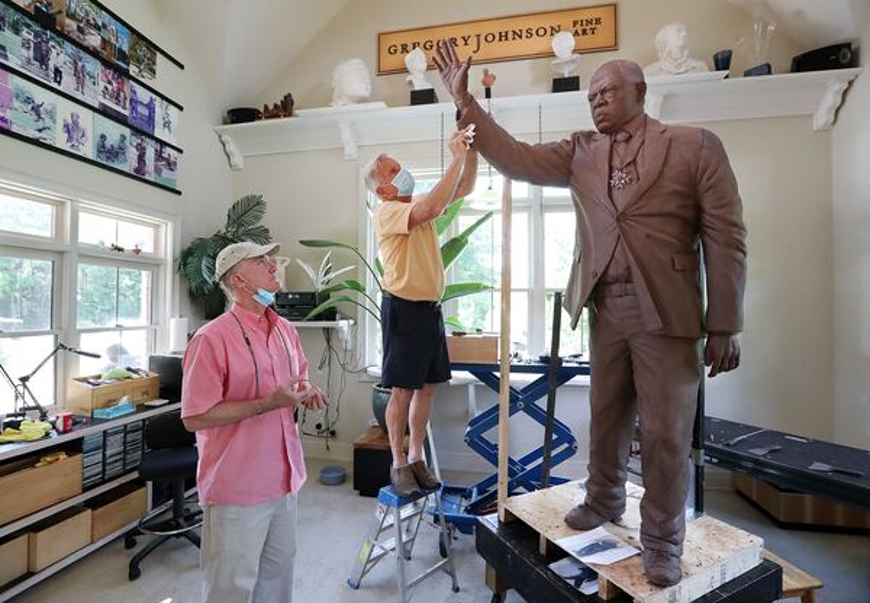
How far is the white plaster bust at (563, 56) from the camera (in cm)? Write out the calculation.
Endpoints: (564, 30), (567, 76)
Actual span ≈ 36.5 cm
Apparent span = sqrt((567 - 564)^2 + (76 - 30)^2) = 46 px
Focal length ≈ 430 px
Depth = focal length * actual span / apparent span = 430 * 36.5 / 46 = 341.2 cm
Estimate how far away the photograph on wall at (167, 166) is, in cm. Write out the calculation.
Endpoints: (166, 146), (164, 186)
Actual span ≈ 31.9 cm
Apparent span = sqrt((166 - 164)^2 + (186 - 146)^2) = 40 px
Depth = focal length * actual span / apparent span = 430 * 31.9 / 40 = 342.9 cm
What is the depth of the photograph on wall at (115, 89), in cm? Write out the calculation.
Endpoints: (100, 66), (127, 118)
Actual span ≈ 40.0 cm
Apparent span = sqrt((127 - 100)^2 + (118 - 66)^2) = 59 px
Depth = focal length * actual span / apparent span = 430 * 40.0 / 59 = 291.5 cm
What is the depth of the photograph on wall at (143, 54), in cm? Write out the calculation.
Endpoints: (142, 37), (141, 78)
Actual span ≈ 29.9 cm
Apparent span = sqrt((142 - 141)^2 + (78 - 37)^2) = 41 px
Depth = focal length * actual span / apparent span = 430 * 29.9 / 41 = 313.6 cm
